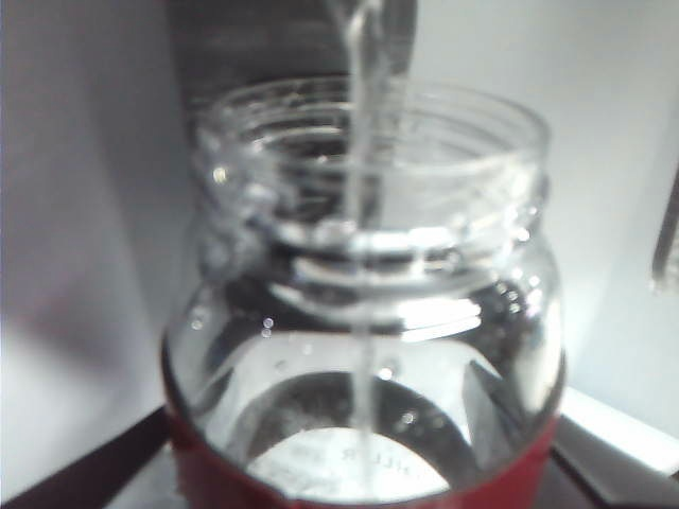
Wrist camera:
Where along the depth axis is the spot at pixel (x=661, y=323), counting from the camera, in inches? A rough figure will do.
~9in

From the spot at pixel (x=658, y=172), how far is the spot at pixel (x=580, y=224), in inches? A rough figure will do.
~2in

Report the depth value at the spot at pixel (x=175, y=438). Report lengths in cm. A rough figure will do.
~8cm

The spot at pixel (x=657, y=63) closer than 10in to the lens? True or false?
true

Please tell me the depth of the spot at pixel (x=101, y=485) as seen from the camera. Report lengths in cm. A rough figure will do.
~6cm

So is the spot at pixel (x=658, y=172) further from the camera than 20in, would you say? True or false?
false

